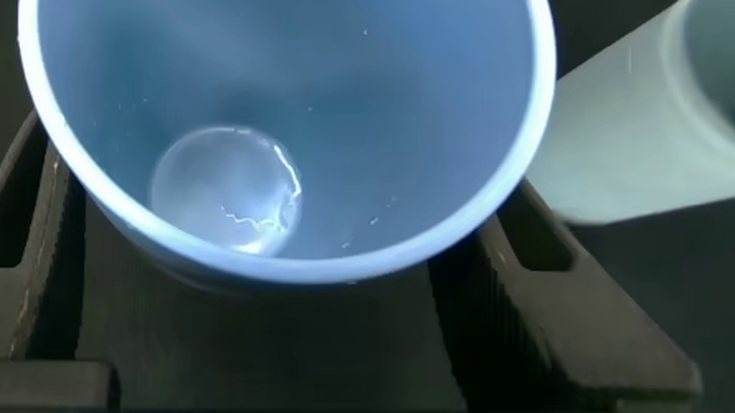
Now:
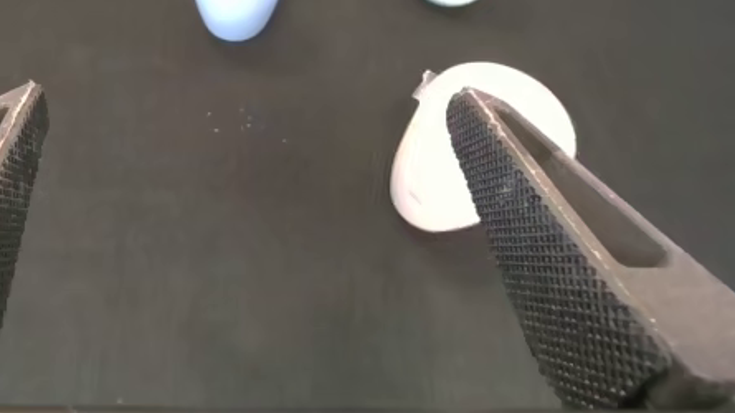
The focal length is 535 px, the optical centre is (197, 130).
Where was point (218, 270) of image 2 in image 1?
out of view
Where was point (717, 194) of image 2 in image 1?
out of view
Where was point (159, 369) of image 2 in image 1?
out of view
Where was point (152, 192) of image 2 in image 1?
out of view
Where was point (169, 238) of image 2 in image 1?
out of view
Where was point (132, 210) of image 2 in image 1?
out of view
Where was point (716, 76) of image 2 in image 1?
out of view
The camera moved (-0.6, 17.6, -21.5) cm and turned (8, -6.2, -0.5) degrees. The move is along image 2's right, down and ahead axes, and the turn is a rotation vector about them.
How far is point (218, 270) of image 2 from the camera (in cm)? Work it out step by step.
Same point in image 1: out of view, so can't triangulate
Depth by eye ~ 34.6 cm
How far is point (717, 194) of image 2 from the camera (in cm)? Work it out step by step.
Same point in image 1: out of view, so can't triangulate
Depth by eye ~ 35.3 cm
